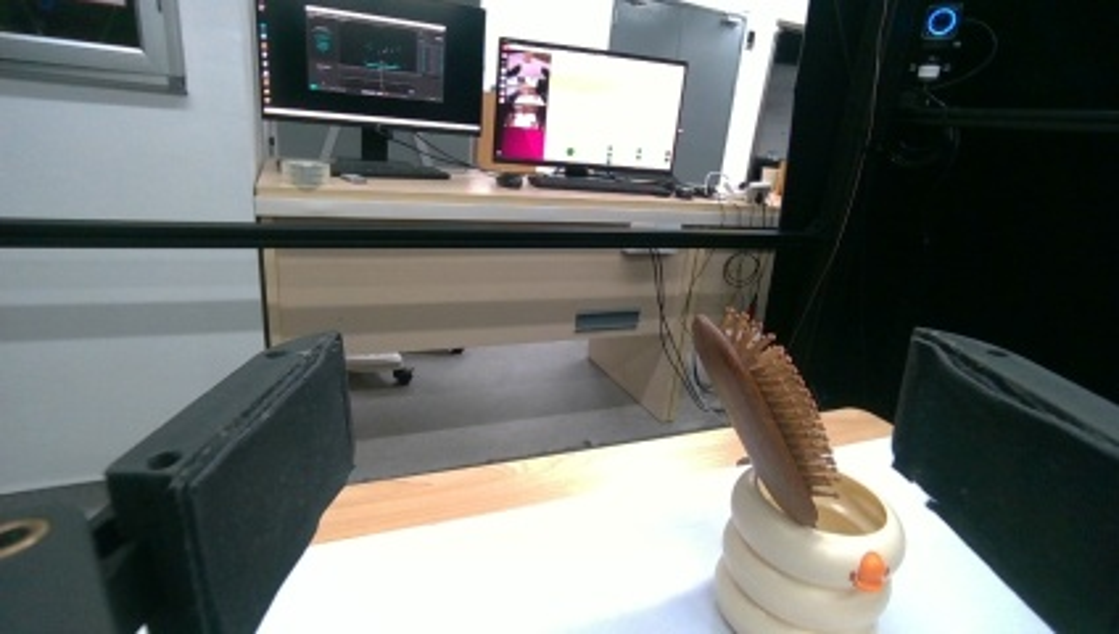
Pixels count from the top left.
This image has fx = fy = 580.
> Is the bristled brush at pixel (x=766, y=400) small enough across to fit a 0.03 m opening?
no
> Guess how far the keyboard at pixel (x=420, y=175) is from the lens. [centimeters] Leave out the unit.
157.7
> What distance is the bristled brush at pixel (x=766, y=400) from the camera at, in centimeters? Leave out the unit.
30.0
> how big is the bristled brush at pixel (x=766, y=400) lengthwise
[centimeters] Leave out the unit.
10.9
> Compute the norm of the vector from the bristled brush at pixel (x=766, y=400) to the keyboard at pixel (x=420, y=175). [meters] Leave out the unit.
1.435
